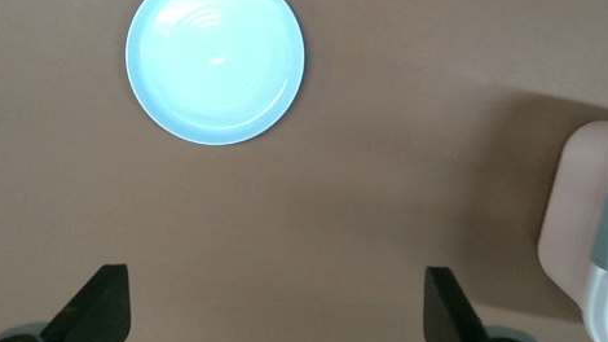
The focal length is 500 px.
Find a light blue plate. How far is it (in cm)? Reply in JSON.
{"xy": [216, 42], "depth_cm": 53.7}
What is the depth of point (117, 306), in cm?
14.3
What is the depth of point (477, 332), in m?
0.12
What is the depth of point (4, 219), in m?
0.54
